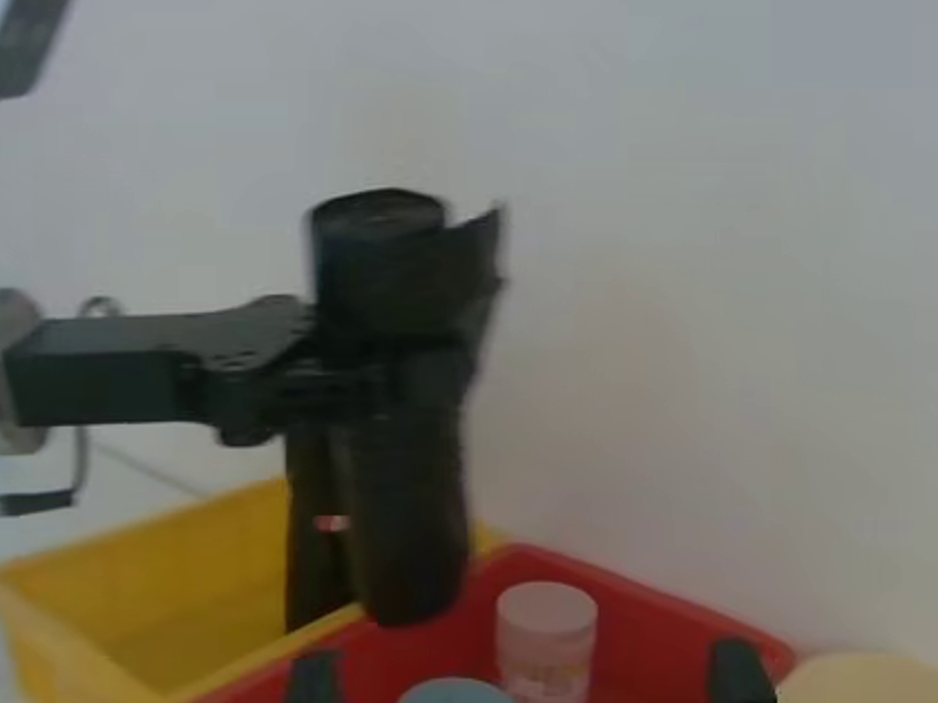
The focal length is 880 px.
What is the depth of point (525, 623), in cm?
42.1
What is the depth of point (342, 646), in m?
0.42
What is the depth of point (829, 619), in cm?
44.3
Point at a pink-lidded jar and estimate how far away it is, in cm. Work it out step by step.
Pixel: (546, 623)
Edge pixels: (501, 671), (590, 671)
Apparent span = 590 - 501 = 89 px
Actual span: about 4.4 cm
Distance from the camera = focal length * actual span / apparent span = 880 * 4.4 / 89 = 43.5 cm
